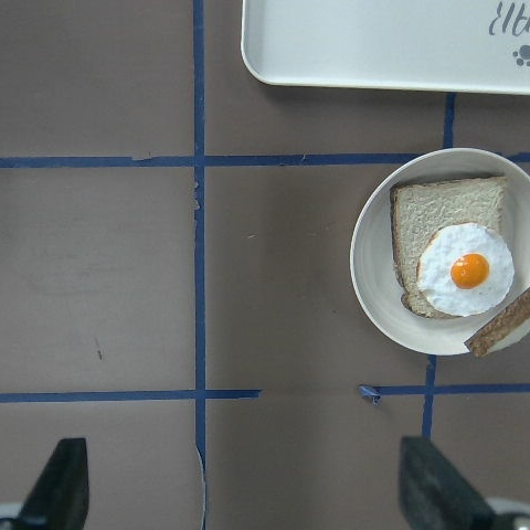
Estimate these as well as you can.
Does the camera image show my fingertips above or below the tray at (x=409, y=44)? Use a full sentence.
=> The fingertips appear below the tray at (x=409, y=44) in the camera image.
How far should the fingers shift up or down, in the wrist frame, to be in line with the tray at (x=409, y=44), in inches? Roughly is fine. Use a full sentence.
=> For the arm to point straight at the tray at (x=409, y=44), its up/down shift in the gripper's own frame is 9 in up.
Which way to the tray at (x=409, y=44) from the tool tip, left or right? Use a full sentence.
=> For alignment with the tray at (x=409, y=44), the direction of travel is right.
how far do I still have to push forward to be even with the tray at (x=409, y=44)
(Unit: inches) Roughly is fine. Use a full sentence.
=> Only counting the approach direction, the tray at (x=409, y=44) is forward of the fingertip plane by 13 in.
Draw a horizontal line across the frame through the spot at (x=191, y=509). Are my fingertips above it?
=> Yes.
